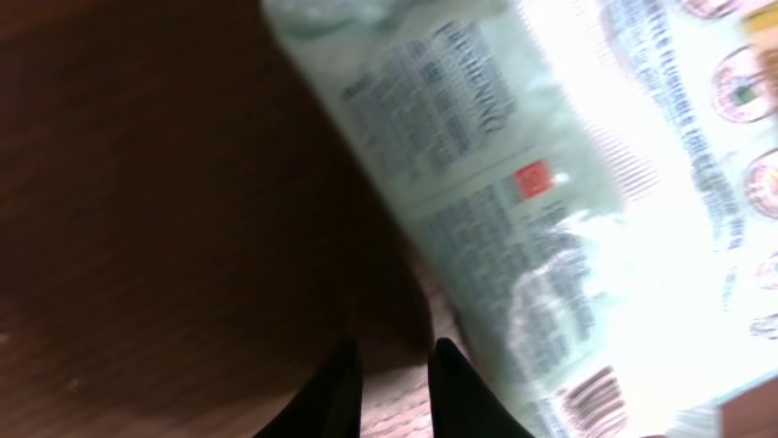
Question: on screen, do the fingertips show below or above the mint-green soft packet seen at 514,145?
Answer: below

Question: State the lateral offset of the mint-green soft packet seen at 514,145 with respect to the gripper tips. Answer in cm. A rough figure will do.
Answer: 2 cm to the right

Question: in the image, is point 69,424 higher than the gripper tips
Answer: no

